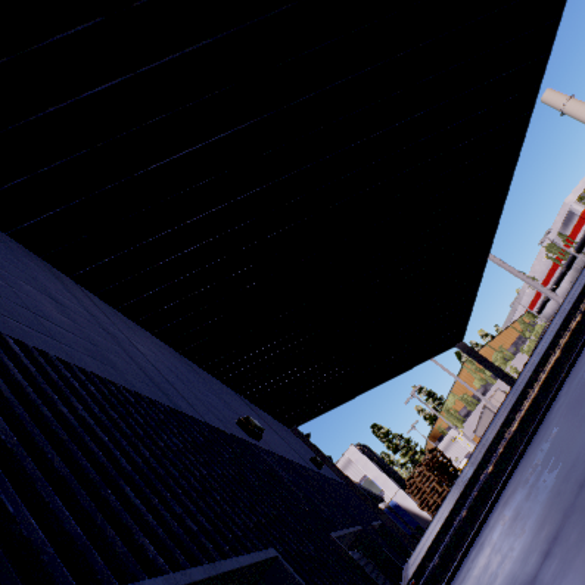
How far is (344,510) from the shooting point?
766cm

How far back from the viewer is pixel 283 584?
2522 mm

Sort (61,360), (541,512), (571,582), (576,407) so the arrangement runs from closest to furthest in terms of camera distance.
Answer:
(571,582) < (541,512) < (576,407) < (61,360)

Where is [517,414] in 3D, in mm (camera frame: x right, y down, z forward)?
(2309, 1237, 4598)

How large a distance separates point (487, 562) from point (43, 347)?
8.04 ft

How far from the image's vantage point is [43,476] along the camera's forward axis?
1.60 m

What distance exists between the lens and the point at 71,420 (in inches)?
85.6

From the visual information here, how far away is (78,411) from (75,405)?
5 cm

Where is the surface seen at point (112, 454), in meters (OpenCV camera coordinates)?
(-0.78, 0.72, 2.20)

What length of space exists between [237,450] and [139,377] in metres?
1.33

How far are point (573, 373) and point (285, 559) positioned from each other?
1.98 metres

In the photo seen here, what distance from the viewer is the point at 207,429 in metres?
4.44

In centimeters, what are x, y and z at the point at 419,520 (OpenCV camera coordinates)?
(970, 1716, 3495)

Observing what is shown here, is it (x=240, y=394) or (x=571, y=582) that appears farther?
(x=240, y=394)

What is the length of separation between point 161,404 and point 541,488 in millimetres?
2961

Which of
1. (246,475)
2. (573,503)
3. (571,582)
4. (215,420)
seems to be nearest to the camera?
(571,582)

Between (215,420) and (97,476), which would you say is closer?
(97,476)

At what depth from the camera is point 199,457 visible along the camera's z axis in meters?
3.35

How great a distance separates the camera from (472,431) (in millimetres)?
62705

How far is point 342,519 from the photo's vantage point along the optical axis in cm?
655

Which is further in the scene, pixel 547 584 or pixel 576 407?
pixel 576 407

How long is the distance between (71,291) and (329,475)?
888cm

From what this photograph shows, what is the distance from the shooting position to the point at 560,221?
58.0m
